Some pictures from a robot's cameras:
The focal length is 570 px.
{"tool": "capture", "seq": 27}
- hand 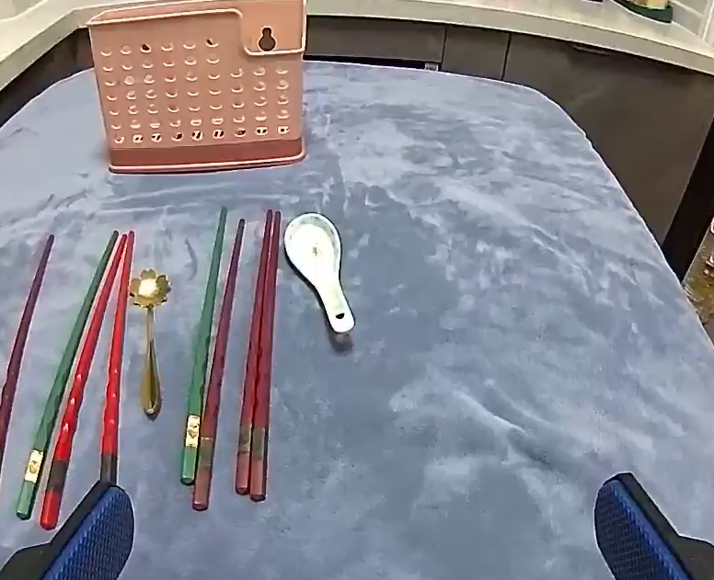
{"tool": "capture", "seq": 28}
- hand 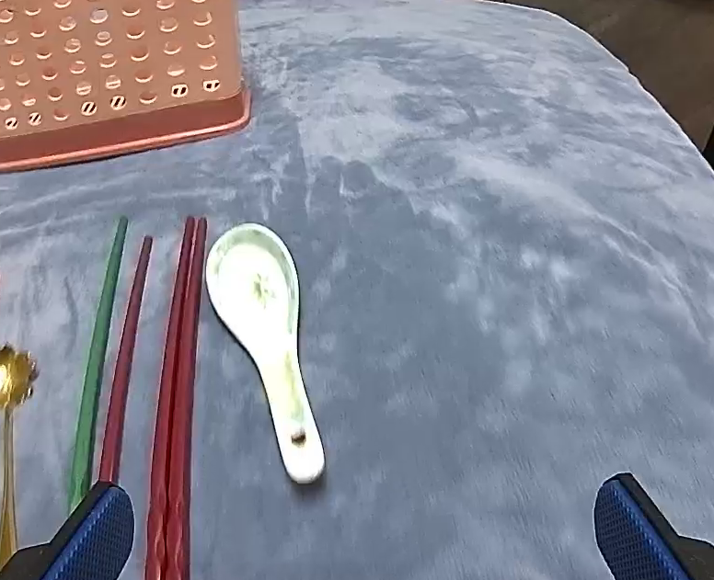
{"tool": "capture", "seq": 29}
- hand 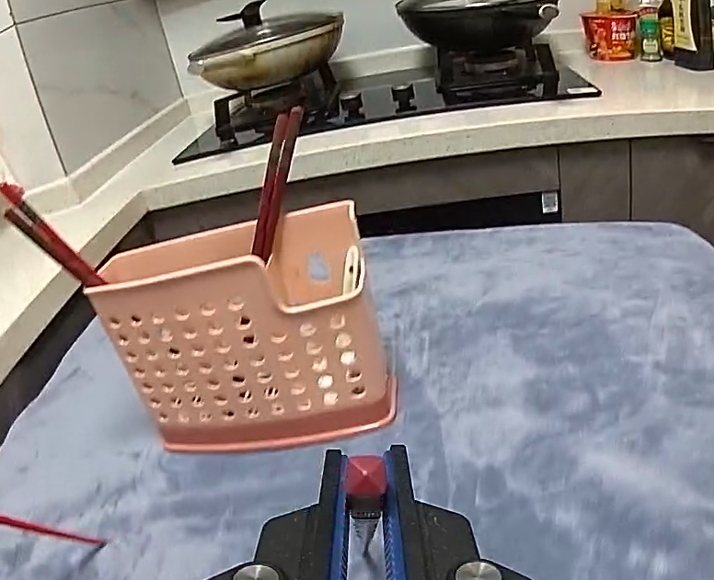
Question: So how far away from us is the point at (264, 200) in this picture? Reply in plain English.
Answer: It's 374 millimeters away.

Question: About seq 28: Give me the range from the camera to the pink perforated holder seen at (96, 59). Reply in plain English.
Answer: I'd say 284 millimeters.

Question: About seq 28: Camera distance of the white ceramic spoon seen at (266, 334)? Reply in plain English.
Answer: Somewhere near 222 millimeters.

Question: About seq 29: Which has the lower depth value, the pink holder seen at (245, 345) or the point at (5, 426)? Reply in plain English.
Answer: The pink holder seen at (245, 345) is in front.

